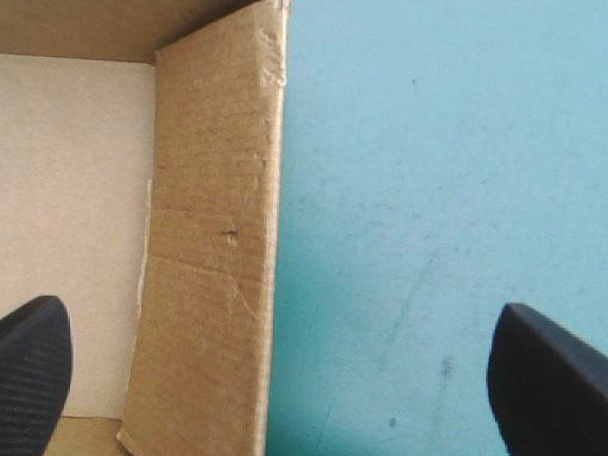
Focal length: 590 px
Q1. Quick one: depth of the surface at (423, 386)? Tell me briefly.
A1. I'd estimate 0.302 meters.

Q2. Range to the surface at (375, 403)? Tell me briefly.
A2. It's about 0.300 meters away.

Q3. depth of the surface at (284, 301)
Tell me briefly.
A3. I'd say 0.296 meters.

Q4. Estimate depth: the surface at (413, 439). Tell me briefly.
A4. Estimated at 0.301 meters.

Q5. Along the viewing direction, how far away is the surface at (379, 415)? Tell me briefly.
A5. Its depth is about 0.300 meters.

